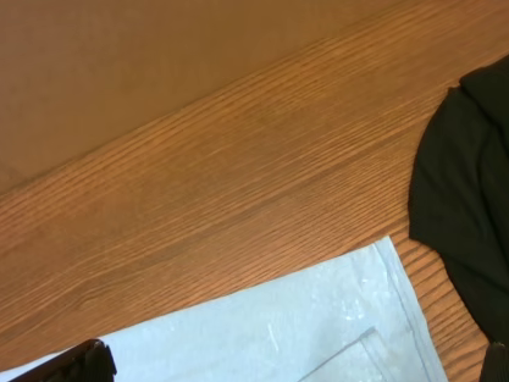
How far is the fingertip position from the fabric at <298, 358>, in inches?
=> Looks like 10.1in.
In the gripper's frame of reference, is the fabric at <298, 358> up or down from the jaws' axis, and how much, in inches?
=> Move 7.0in down.
